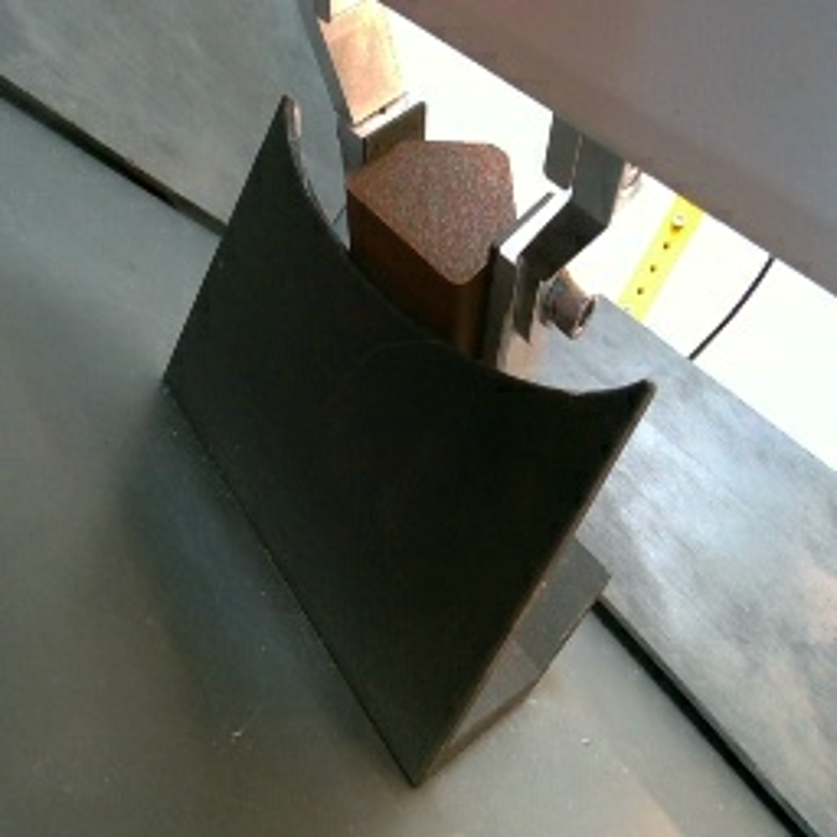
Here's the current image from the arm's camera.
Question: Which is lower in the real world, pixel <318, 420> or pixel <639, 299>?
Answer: Pixel <318, 420> is lower.

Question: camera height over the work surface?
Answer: It's 0.063 meters up.

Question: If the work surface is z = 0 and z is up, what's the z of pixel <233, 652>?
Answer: Its height is 0.000 meters.

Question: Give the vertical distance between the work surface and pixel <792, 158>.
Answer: It's 0.095 meters up.

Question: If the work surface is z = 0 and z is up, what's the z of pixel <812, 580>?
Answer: Its height is 0.084 meters.

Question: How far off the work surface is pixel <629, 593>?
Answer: It's 0.019 meters up.

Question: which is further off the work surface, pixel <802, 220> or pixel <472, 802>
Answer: Pixel <802, 220> is higher.

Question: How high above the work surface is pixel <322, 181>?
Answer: It's 0.069 meters up.

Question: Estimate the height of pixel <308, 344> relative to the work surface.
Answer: It's 0.037 meters up.

